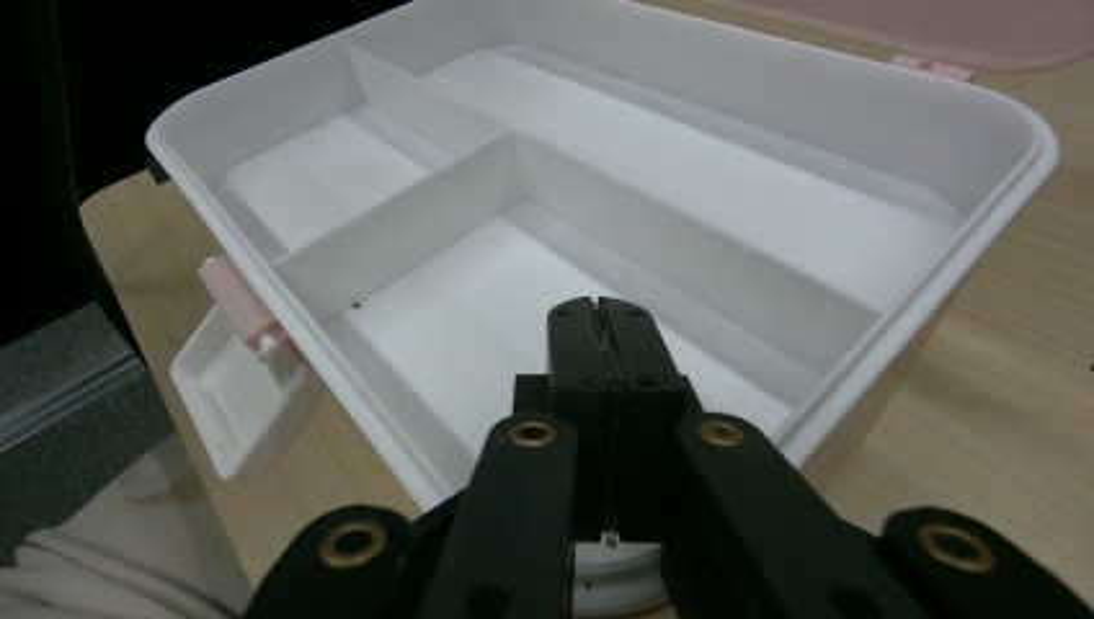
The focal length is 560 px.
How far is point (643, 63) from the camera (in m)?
0.205
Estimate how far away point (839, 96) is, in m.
0.154
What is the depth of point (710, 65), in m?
0.183
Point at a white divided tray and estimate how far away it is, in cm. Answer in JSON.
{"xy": [496, 158], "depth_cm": 15.5}
